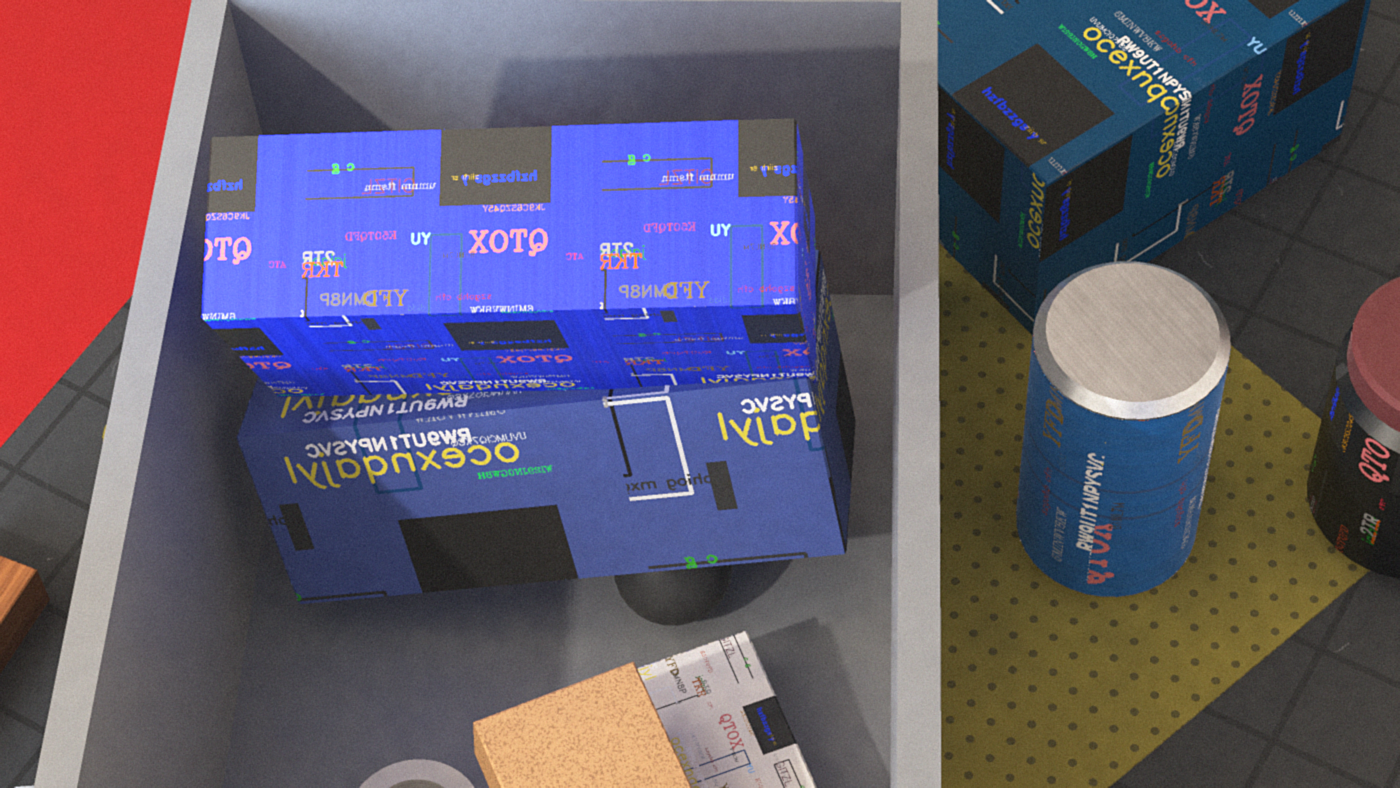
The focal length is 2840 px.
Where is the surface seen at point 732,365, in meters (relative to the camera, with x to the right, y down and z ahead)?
(0.010, -0.009, 0.917)

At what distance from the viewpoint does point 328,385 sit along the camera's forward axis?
942 millimetres

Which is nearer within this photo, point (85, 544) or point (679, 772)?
point (85, 544)

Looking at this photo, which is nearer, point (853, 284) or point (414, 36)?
point (414, 36)

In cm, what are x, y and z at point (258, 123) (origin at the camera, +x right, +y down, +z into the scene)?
(-16.3, -10.0, 104.5)

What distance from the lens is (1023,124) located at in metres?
1.044

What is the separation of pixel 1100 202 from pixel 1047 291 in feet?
0.142

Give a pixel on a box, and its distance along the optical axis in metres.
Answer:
(553, 479), 0.965 metres

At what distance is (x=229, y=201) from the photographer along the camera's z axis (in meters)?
0.875

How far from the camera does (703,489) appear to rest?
0.962m

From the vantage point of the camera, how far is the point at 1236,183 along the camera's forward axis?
1.123 meters

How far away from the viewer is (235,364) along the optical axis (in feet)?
3.321

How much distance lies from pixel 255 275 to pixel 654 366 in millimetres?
134

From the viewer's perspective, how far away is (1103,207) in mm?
1067

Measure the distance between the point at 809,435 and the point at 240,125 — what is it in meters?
0.240

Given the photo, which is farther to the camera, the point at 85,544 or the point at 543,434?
the point at 543,434

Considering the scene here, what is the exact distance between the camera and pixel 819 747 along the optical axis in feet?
3.283

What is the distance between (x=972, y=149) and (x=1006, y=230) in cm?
3.5
